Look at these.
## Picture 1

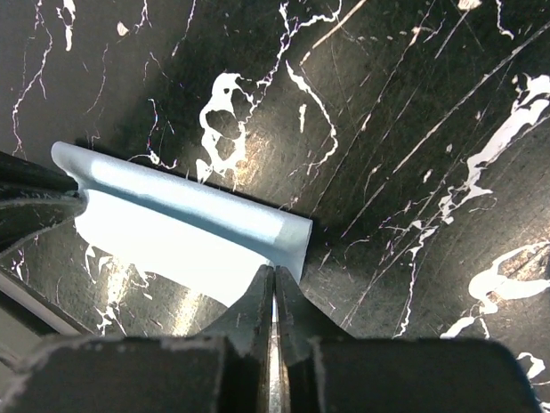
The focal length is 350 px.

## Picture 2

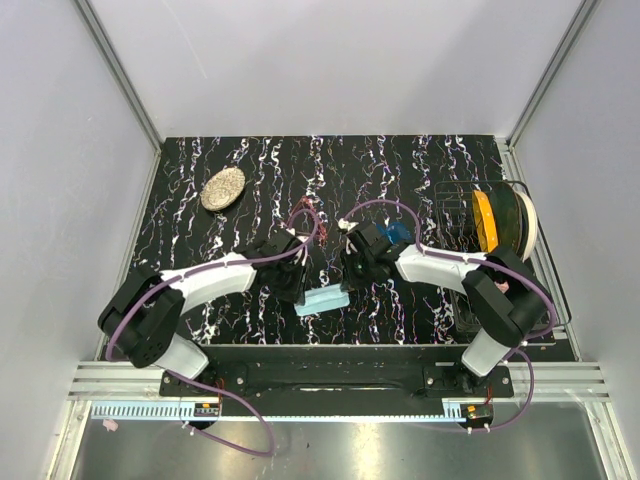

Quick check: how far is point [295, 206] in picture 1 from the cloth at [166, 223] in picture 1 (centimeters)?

6.8 centimetres.

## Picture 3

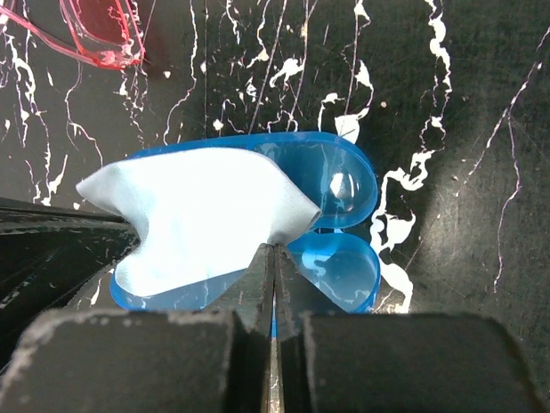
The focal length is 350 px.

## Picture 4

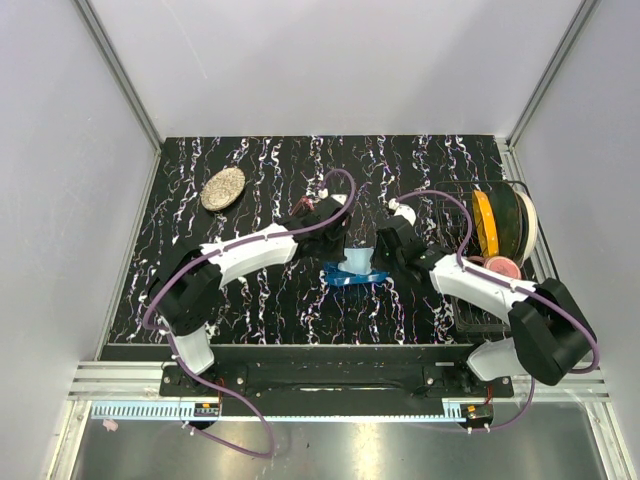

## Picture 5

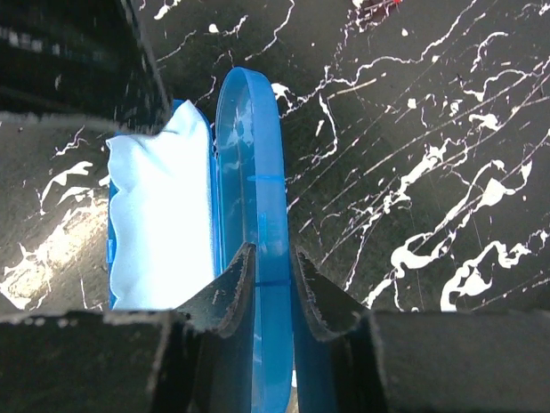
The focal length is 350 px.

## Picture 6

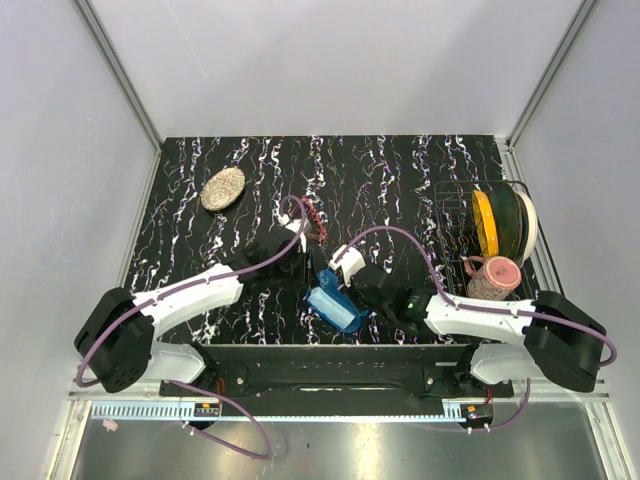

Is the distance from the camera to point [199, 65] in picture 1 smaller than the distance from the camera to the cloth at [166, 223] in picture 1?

Yes.

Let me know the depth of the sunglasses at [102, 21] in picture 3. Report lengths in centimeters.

23.6 centimetres.

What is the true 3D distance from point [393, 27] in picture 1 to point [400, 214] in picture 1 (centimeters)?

6.7 centimetres.

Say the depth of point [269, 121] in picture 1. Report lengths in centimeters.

14.3 centimetres.

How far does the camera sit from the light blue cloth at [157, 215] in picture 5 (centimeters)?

19.3 centimetres.

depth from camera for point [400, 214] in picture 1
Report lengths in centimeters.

13.7 centimetres.

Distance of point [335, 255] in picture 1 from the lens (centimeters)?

15.4 centimetres.

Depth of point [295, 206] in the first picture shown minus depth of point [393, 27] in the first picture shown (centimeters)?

3.8 centimetres.

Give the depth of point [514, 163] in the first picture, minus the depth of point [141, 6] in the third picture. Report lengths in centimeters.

-10.9 centimetres.

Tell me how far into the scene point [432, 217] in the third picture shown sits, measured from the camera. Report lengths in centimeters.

18.6 centimetres.

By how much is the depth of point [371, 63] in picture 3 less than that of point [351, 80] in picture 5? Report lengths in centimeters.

4.0 centimetres.

